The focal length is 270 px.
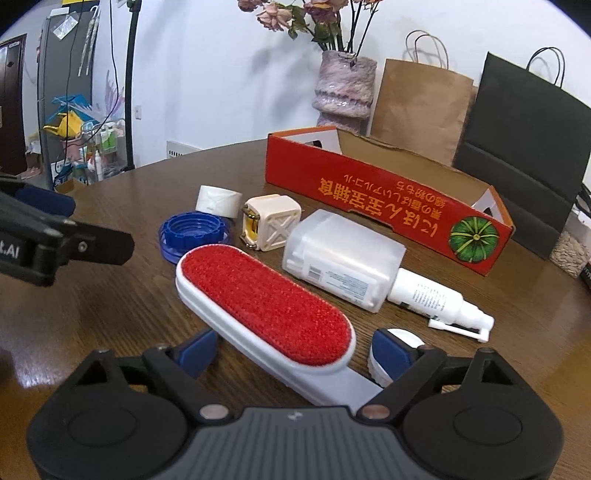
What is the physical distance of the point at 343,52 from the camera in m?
0.428

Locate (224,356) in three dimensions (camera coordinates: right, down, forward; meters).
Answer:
(-0.044, 0.054, 0.155)

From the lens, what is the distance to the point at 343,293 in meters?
0.198

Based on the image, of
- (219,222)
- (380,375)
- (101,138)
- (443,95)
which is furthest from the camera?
(101,138)

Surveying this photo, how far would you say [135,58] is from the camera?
3.359 feet

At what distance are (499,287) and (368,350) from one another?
0.701 feet

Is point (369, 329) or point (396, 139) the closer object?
point (369, 329)

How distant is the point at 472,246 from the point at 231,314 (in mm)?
268

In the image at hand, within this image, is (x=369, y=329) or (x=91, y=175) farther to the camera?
(x=91, y=175)

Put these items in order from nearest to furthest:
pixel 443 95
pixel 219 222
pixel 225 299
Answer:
pixel 225 299 → pixel 219 222 → pixel 443 95

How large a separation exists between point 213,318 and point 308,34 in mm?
782

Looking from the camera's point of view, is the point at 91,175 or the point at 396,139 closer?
the point at 396,139

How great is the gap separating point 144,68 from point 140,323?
5.106ft

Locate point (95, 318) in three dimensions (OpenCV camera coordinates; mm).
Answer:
(-144, 37, 156)

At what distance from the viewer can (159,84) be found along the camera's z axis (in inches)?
39.02

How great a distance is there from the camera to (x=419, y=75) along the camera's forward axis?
0.423m

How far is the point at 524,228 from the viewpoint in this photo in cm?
37.6

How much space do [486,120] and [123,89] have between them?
73.56 inches

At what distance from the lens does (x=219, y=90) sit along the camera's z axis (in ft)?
2.664

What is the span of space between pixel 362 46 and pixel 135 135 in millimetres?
1411

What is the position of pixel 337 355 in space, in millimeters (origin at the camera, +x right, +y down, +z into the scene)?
(21, 46, 137)

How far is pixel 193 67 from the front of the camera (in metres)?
0.828

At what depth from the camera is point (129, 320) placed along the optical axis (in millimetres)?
162
